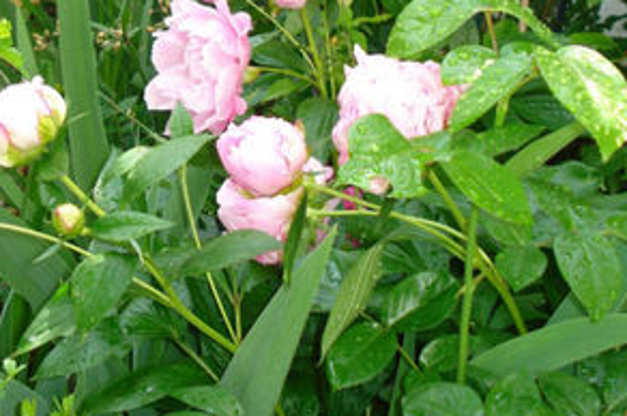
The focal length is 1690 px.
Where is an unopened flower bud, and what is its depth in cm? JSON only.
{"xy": [22, 123], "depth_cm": 118.8}
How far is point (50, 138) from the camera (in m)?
1.204
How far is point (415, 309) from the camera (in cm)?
131.9
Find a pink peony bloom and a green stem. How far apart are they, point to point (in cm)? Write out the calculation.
Pink peony bloom: pixel (200, 63), depth ≈ 136.2 cm
Green stem: pixel (467, 294), depth ≈ 127.0 cm
Offset across the image ≈ 26.6 cm
Depth offset = 136.2 − 127.0 = 9.2 cm
Total distance = √(offset across the image² + depth offset²) = √(26.6² + 9.2²) = 28.1 cm
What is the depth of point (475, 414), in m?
1.210
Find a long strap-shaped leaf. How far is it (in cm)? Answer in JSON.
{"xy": [74, 26], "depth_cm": 158.9}
